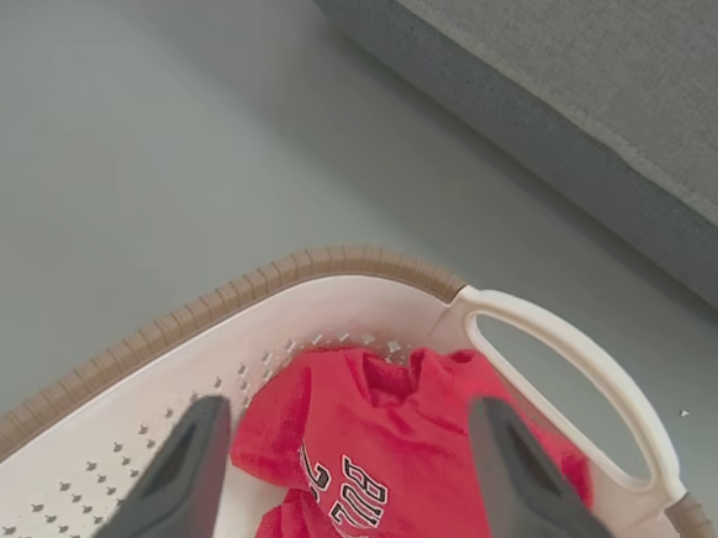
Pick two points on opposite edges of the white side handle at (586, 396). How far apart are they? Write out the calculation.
Real size ≈ 10.3 cm
Edges: (480, 290), (684, 494)
Size in pixels = sqrt((684 - 480)^2 + (494 - 290)^2) = 288 px
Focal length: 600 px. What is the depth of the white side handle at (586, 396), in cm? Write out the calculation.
Depth = focal length * real size / size in pixels = 600 * 10.3 / 288 = 21.5 cm
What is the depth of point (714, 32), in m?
0.28
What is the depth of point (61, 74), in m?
0.50
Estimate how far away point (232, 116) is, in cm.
51.8
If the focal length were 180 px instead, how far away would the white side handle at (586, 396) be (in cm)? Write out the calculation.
Depth = focal length * real size / size in pixels = 180 * 10.3 / 288 = 6.4 cm
